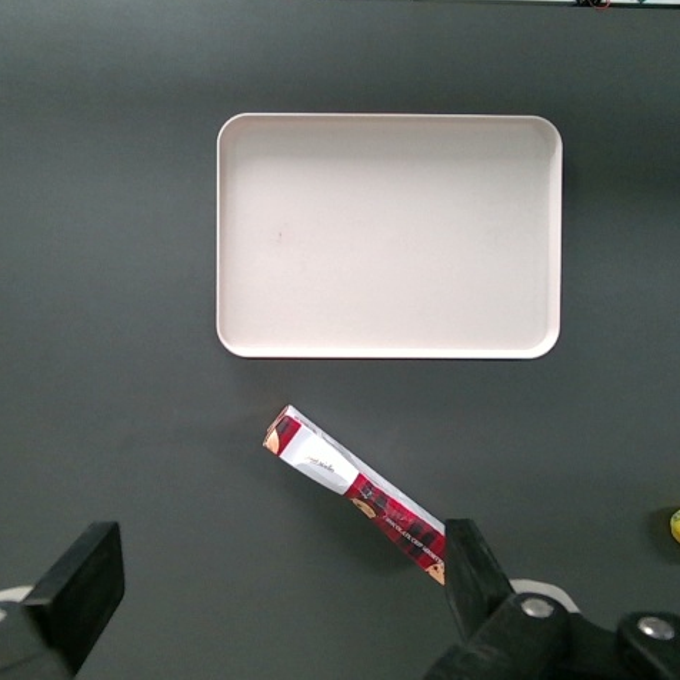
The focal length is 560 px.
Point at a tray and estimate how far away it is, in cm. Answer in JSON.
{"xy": [387, 236], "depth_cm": 62.5}
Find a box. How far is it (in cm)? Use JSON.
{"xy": [357, 490], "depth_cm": 54.4}
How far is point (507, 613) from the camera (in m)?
0.102
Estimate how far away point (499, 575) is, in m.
0.115
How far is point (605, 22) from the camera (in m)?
0.621
